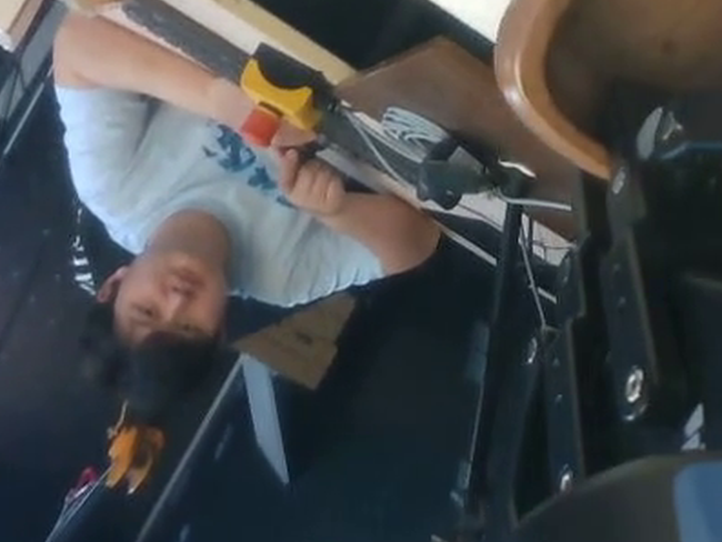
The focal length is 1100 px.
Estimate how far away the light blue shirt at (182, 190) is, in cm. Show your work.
True size ≈ 51.9 cm
Opposite edges: (66, 145), (381, 268)
Size in pixels = √((381 − 66)² + (268 − 145)²) = 338 px
Distance from the camera = focal length × true size / size in pixels = 1100 × 51.9 / 338 = 168.9 cm
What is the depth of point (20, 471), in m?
4.460
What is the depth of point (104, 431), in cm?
454.1
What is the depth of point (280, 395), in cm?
354.3
